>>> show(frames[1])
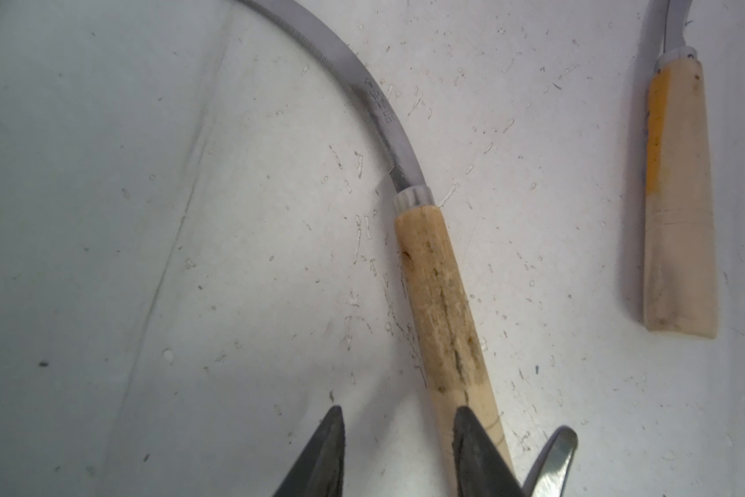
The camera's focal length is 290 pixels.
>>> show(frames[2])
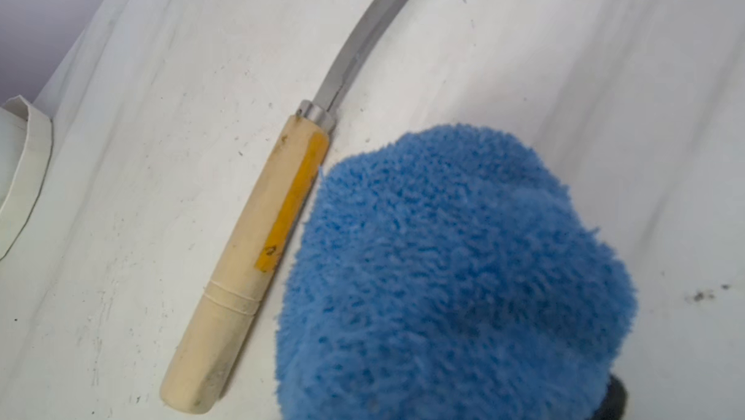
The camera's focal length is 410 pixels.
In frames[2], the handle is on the left.
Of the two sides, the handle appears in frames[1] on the right.
